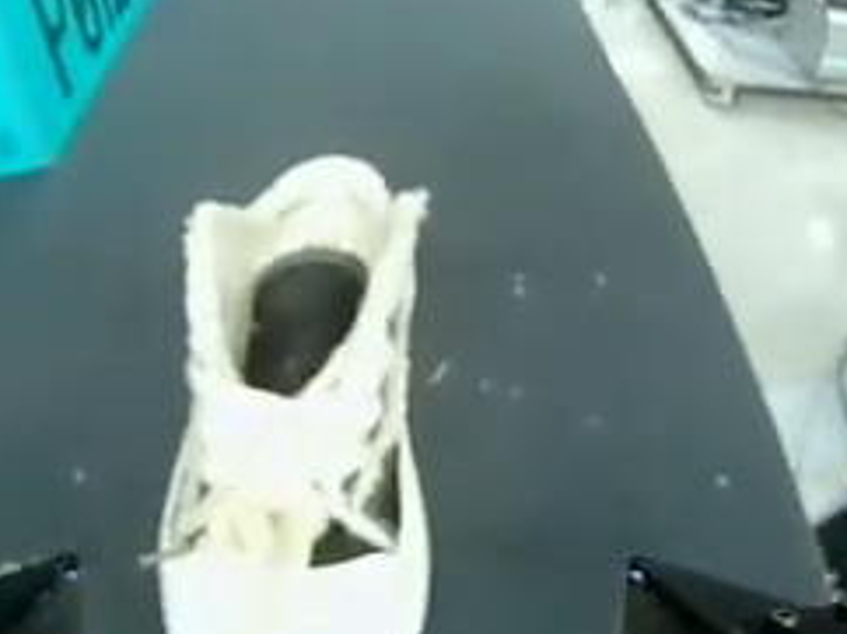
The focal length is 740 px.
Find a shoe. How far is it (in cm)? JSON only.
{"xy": [295, 537], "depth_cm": 22.1}
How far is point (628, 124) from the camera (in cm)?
46.4
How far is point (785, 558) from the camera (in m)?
0.254
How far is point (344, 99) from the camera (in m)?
0.510
